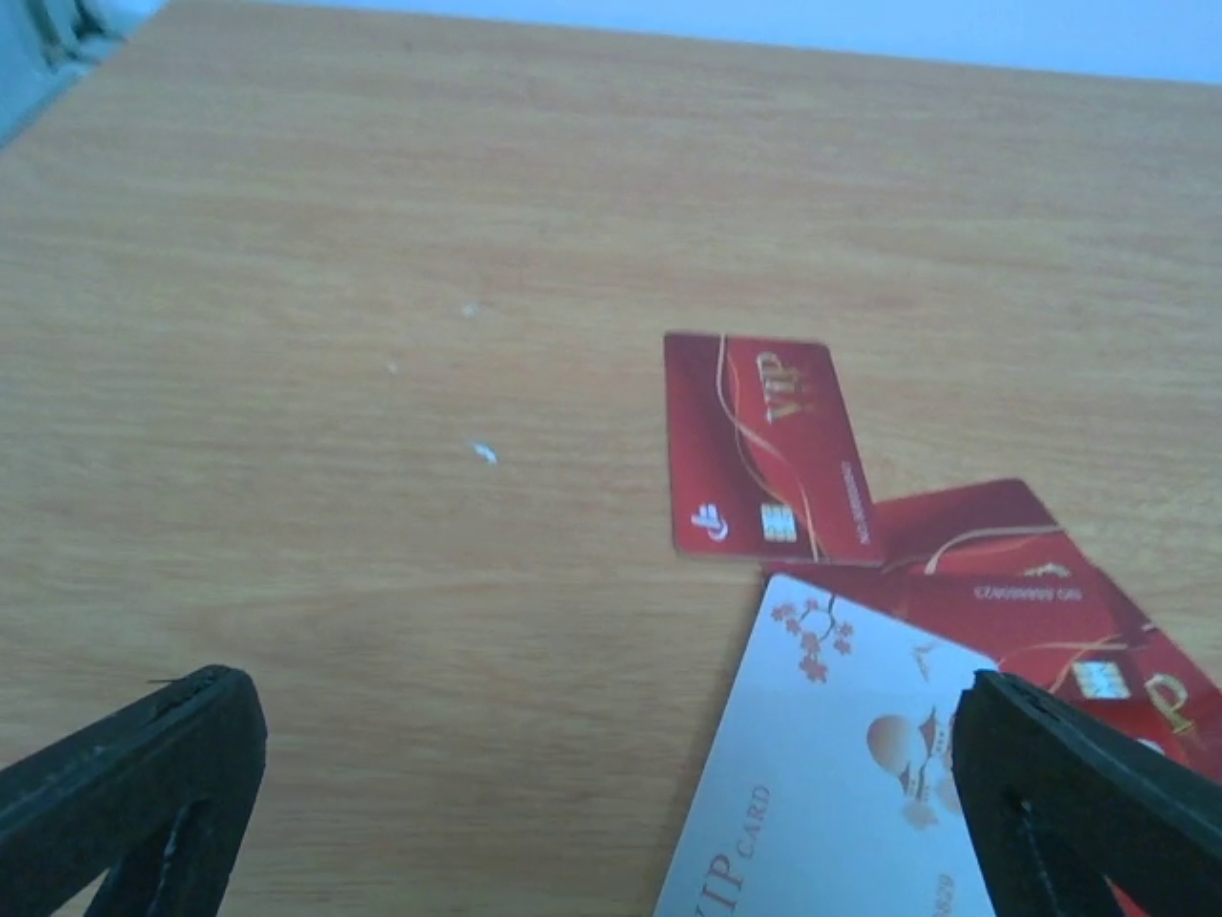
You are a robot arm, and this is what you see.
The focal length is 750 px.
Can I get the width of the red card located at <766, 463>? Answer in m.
About 0.055 m.
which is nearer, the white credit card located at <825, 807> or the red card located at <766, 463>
The white credit card sits closer.
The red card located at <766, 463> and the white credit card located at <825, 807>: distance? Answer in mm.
I'd say 92 mm.
